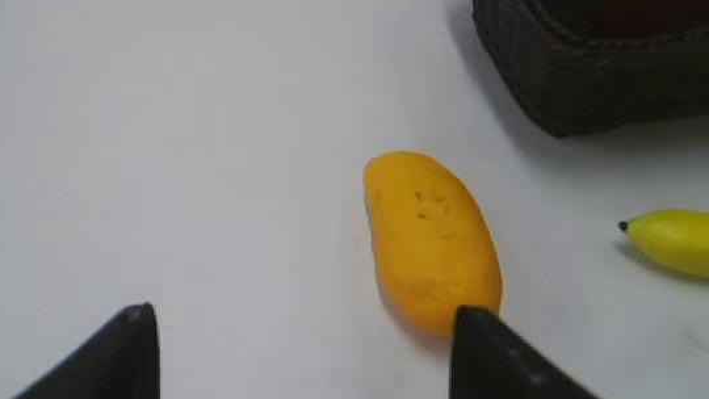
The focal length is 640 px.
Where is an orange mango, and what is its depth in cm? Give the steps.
Pixel: (432, 240)
Edge pixels: (374, 254), (489, 229)
Size in pixels = √((489 − 374)² + (254 − 229)²) = 118 px
True size ≈ 6.7 cm
Distance from the camera = focal length × true size ÷ size in pixels = 640 × 6.7 ÷ 118 = 36.3 cm
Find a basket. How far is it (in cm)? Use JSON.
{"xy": [552, 68], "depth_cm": 42.2}
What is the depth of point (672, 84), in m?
0.434
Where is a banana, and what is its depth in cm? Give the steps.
Pixel: (672, 240)
Edge pixels: (664, 209), (664, 268)
Size in pixels = 268 − 209 = 59 px
True size ≈ 3.6 cm
Distance from the camera = focal length × true size ÷ size in pixels = 640 × 3.6 ÷ 59 = 39.1 cm
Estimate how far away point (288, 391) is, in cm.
35.0
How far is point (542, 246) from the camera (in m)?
0.417
